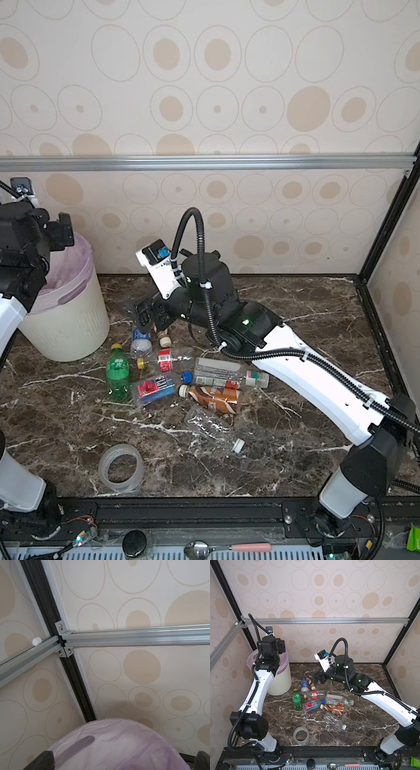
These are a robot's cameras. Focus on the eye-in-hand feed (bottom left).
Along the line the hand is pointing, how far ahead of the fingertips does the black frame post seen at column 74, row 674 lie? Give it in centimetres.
34.6 cm

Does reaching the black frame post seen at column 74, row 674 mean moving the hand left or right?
Left

